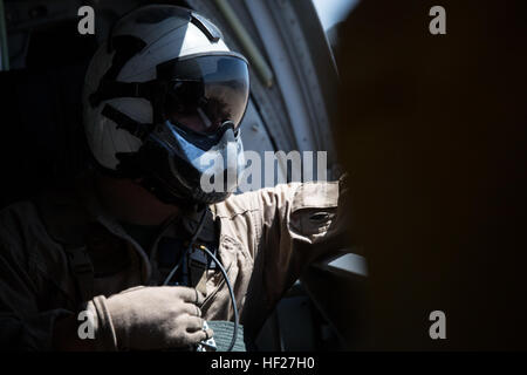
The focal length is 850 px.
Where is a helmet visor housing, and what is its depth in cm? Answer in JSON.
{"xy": [205, 90], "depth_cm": 136.1}
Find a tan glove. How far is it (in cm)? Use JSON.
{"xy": [149, 319], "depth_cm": 118.7}
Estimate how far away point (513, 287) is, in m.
0.828
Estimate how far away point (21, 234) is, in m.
1.284
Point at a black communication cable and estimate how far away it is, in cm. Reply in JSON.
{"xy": [223, 272], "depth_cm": 134.0}
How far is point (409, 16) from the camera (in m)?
0.858
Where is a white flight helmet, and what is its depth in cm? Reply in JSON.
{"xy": [168, 106], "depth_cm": 134.8}
